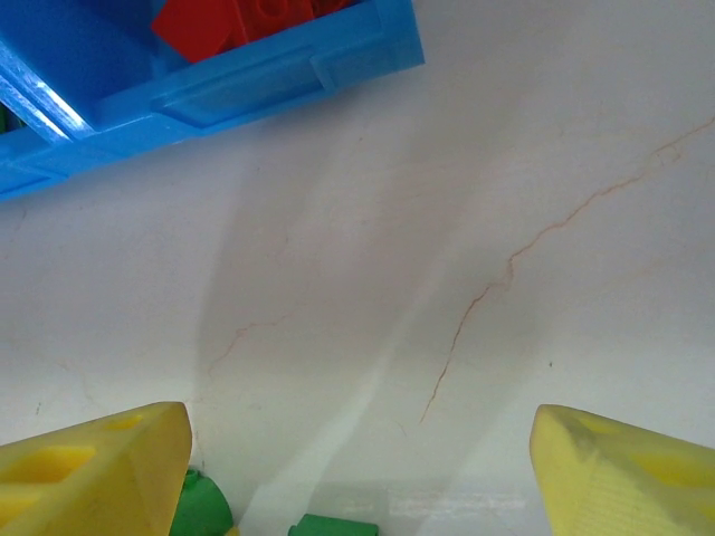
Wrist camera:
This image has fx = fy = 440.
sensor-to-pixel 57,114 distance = 17.6 cm
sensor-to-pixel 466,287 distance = 20.3 cm
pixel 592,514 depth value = 7.2 cm
